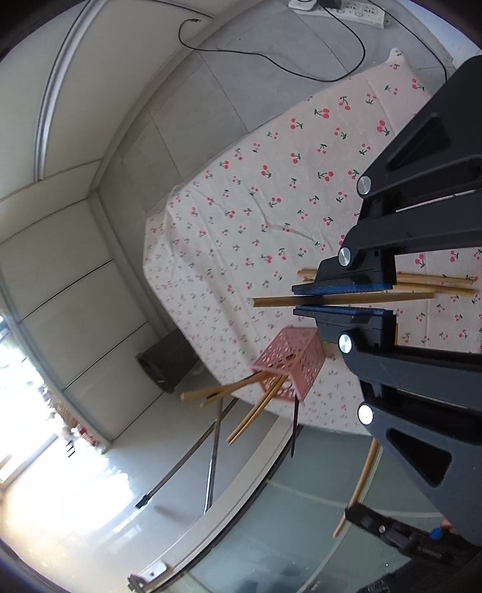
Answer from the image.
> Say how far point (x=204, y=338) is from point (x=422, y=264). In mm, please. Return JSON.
{"value_mm": 490}
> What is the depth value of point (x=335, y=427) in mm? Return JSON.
{"value_mm": 469}
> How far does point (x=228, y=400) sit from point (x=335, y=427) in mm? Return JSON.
{"value_mm": 549}
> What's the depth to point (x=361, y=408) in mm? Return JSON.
{"value_mm": 67}
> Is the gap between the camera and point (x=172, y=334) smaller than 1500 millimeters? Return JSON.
{"value": true}
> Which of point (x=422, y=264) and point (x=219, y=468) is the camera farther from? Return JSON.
{"value": "point (x=219, y=468)"}
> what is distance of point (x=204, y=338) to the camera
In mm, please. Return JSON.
{"value_mm": 559}
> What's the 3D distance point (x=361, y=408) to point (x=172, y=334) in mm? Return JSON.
{"value_mm": 1142}
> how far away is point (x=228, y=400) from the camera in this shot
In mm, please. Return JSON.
{"value_mm": 917}
